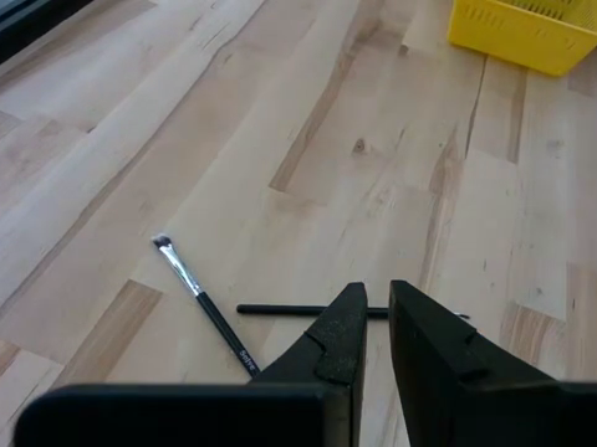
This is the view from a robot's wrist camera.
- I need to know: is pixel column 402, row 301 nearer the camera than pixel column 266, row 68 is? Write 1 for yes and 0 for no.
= 1
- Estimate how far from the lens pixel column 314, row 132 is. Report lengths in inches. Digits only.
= 12.2
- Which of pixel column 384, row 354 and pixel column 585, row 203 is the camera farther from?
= pixel column 585, row 203
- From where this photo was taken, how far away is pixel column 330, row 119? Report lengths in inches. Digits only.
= 12.6
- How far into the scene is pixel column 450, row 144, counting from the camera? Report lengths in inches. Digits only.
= 12.5
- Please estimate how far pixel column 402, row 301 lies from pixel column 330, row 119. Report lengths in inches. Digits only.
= 9.9
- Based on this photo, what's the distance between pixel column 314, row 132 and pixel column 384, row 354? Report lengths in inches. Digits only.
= 6.8
